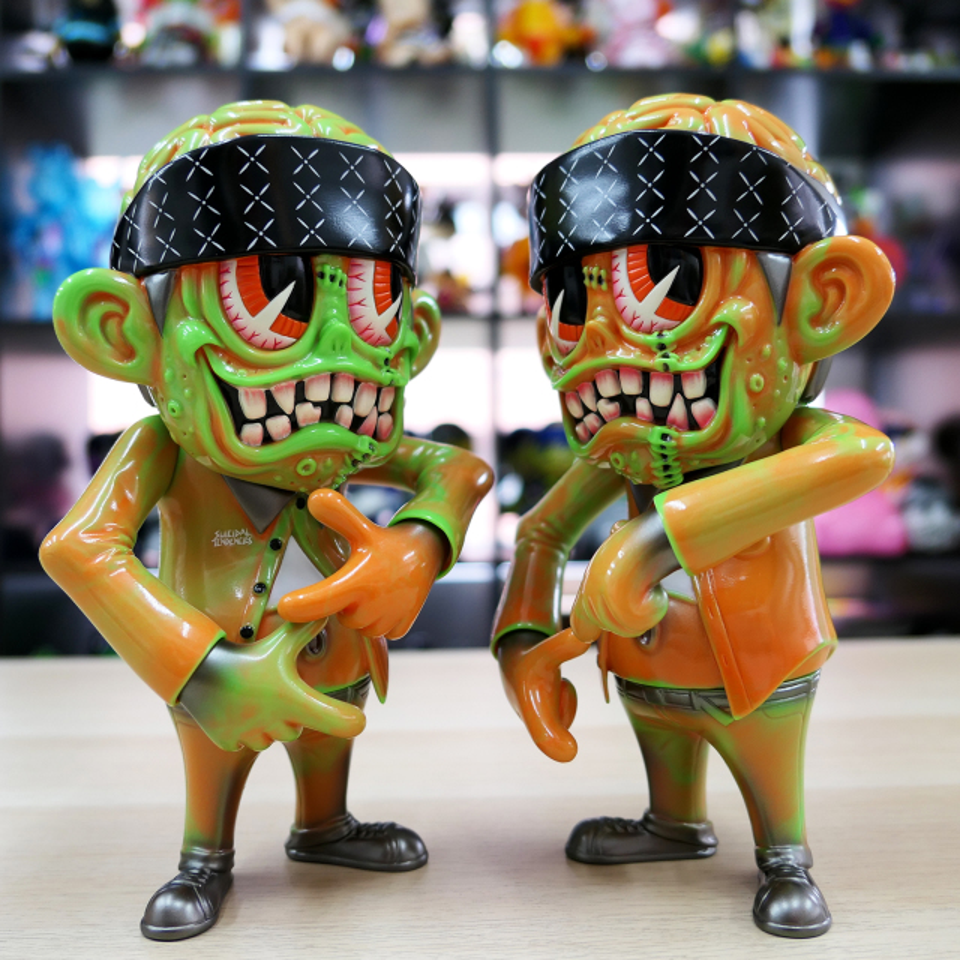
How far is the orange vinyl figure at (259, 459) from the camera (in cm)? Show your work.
Edges: (196, 115), (391, 871)
Real span ~ 33.0 cm
Apparent span = sqrt((391 - 196)**2 + (871 - 115)**2) = 781 px
Focal length ~ 1150 px
Distance from the camera = focal length * real span / apparent span = 1150 * 33.0 / 781 = 48.6 cm
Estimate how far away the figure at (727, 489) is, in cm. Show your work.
Edges: (733, 100), (664, 861)
Real span ~ 32.0 cm
Apparent span = sqrt((733 - 664)**2 + (861 - 100)**2) = 764 px
Distance from the camera = focal length * real span / apparent span = 1150 * 32.0 / 764 = 48.2 cm
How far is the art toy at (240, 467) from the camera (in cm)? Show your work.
Edges: (201, 113), (397, 869)
Real span ~ 33.0 cm
Apparent span = sqrt((397 - 201)**2 + (869 - 113)**2) = 781 px
Distance from the camera = focal length * real span / apparent span = 1150 * 33.0 / 781 = 48.6 cm
